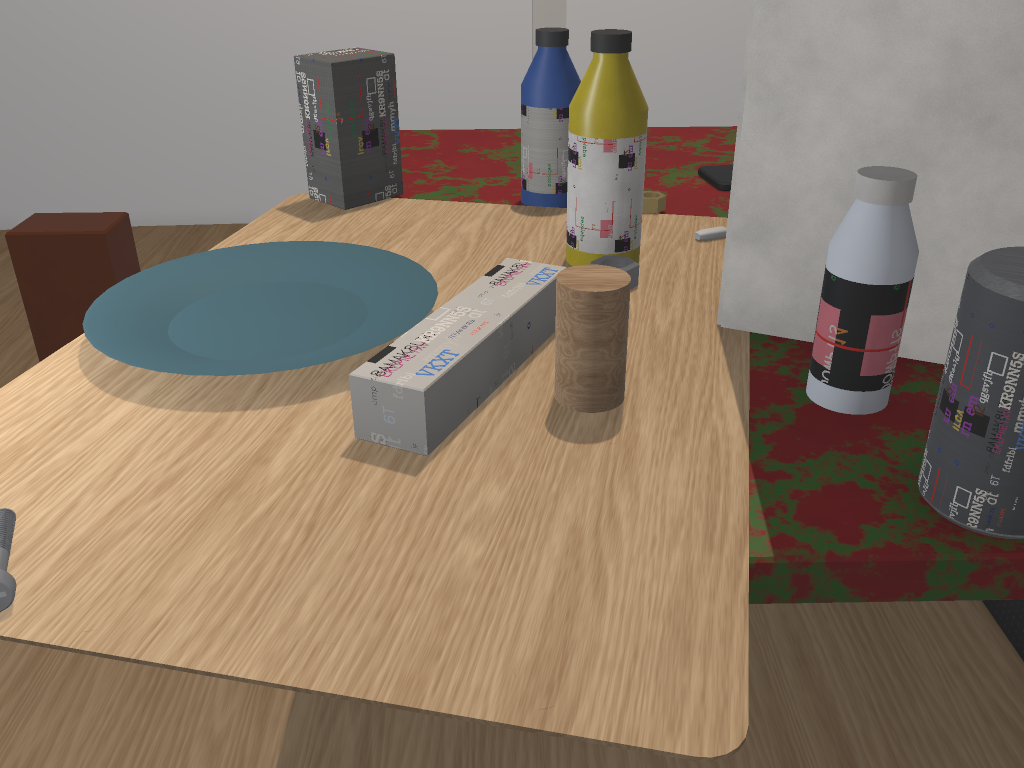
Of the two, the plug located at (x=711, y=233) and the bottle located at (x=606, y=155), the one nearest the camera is the bottle.
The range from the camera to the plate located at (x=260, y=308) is 0.662 meters.
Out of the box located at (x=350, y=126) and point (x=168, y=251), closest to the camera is the box located at (x=350, y=126).
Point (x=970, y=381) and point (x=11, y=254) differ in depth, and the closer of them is point (x=970, y=381).
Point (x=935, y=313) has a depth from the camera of 0.573 meters.
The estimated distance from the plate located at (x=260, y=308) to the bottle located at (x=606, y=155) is 0.276 meters.
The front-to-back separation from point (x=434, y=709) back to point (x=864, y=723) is 0.868 meters.
